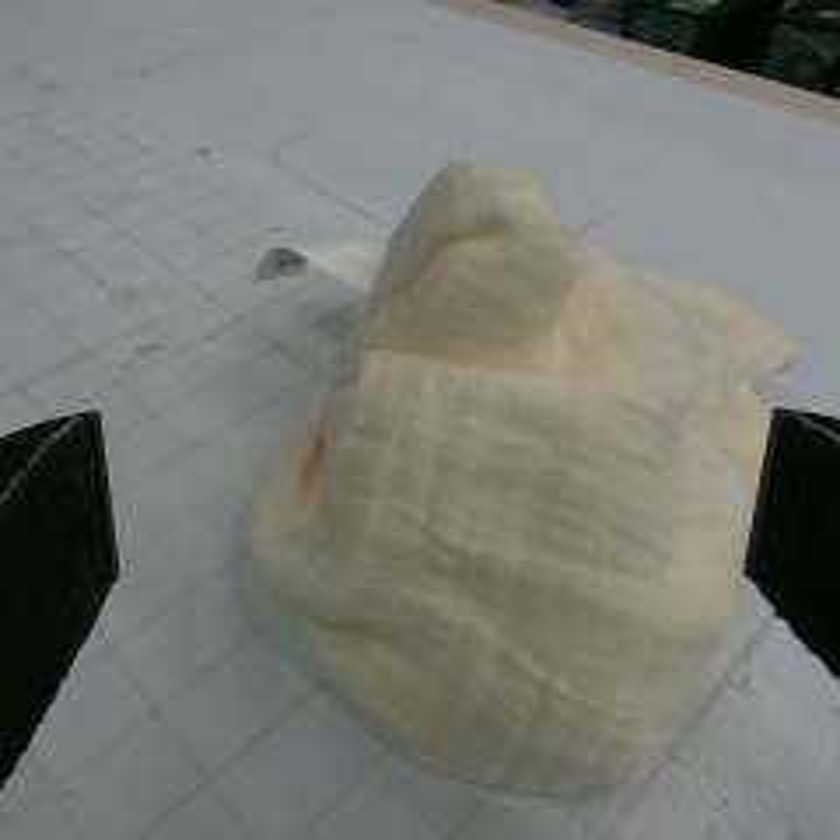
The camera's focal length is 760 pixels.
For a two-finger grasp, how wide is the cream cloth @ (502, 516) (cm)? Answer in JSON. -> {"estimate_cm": 8.8}
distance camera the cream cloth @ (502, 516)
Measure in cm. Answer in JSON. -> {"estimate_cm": 13.8}
